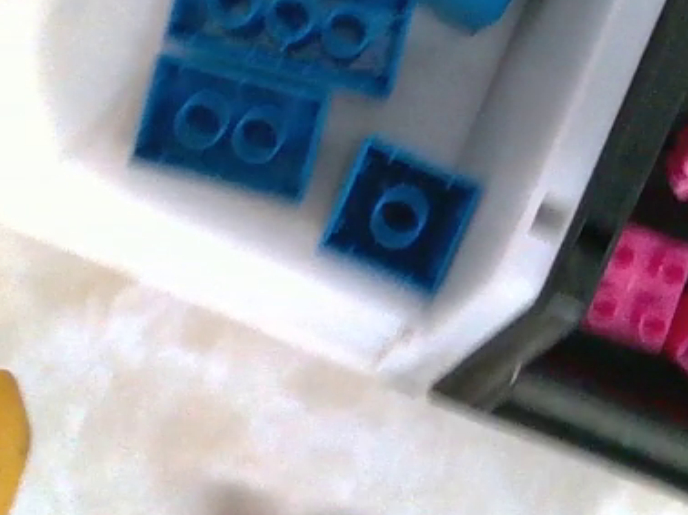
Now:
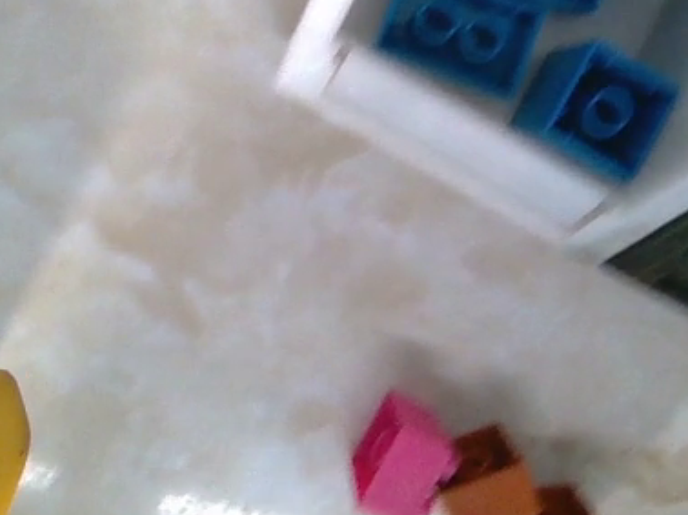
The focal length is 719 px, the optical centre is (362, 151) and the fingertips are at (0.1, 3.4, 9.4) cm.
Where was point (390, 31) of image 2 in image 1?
[147, 138]
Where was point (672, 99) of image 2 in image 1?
[474, 194]
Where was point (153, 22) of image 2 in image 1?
out of view
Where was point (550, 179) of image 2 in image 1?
[340, 303]
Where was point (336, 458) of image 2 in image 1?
out of view
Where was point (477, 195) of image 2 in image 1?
[266, 325]
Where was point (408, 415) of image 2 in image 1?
out of view
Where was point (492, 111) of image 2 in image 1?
[275, 222]
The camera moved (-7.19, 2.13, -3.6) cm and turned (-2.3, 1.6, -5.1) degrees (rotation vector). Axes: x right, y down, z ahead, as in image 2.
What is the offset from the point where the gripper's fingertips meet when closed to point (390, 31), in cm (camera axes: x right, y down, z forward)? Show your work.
Same point in image 1: (147, 138)
Lens distortion: small
Without the rotation = (147, 138) rotated by (2.3, -1.6, 5.1) degrees = (128, 89)
Shift in x = 128 - 390 = -262 px
Pixels from centre = 128 - 362 = -234 px
Depth = (focal length · move right - pixels from centre · move ahead) / shift = (719 · (-7.19) - (-234) · (-3.6)) / (-262) = (-5169.61 - 842.4) / (-262) = -6012.01 / (-262) = 22.9 cm
Right of the camera = (x - centre x) · depth / focal length = (390 - 362) · 22.9 / 719 = 0.9 cm
Down from the camera = (y - centre y) · depth / focal length = (31 - 151) · 22.9 / 719 = -3.8 cm
From the fingertips = (right, down, depth) - fingertips = (0.9, -3.8, 22.9) - (0.1, 3.4, 9.4) = (0.8, -7.2, 13.5) cm
Would the fingertips close on that exact spot? no
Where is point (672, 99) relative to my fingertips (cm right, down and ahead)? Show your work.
Same point in image 1: (474, 194)
Lens distortion: small
Without the rotation = (474, 194) rotated by (2.3, -1.6, 5.1) degrees = (450, 174)
Shift in x = 450 - 672 = -222 px
Pixels from centre = 450 - 362 = 88 px
Depth = (focal length · move right - pixels from centre · move ahead) / shift = (719 · (-7.19) - 88 · (-3.6)) / (-222) = (-5169.61 - (-316.8)) / (-222) = -4852.81 / (-222) = 21.9 cm
Right of the camera = (x - centre x) · depth / focal length = (672 - 362) · 21.9 / 719 = 9.4 cm
Down from the camera = (y - centre y) · depth / focal length = (99 - 151) · 21.9 / 719 = -1.6 cm
From the fingertips = (right, down, depth) - fingertips = (9.4, -1.6, 21.9) - (0.1, 3.4, 9.4) = (9.3, -5.0, 12.5) cm
Would the fingertips close on that exact spot? no
